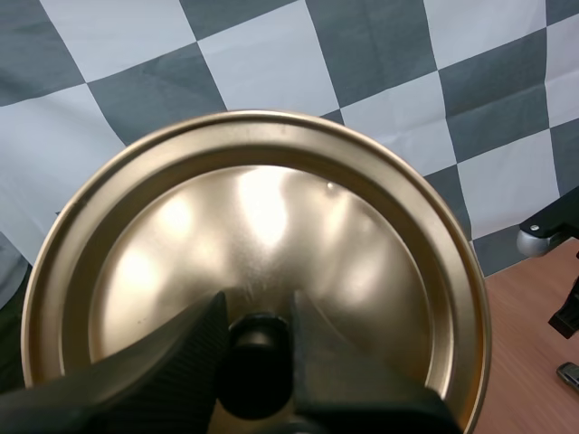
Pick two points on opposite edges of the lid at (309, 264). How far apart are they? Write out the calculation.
Actual span ≈ 17.5 cm
Endpoints: (47, 238), (483, 282)
Span in pixels = sqrt((483 - 47)^2 + (282 - 238)^2) = 438 px
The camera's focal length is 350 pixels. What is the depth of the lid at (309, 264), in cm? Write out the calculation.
Depth = focal length * actual span / span in pixels = 350 * 17.5 / 438 = 14.0 cm
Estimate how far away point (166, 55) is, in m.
0.473
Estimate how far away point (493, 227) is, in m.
0.629
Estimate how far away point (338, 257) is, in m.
0.147
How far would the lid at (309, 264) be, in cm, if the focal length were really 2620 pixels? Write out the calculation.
Depth = focal length * actual span / span in pixels = 2620 * 17.5 / 438 = 104.7 cm
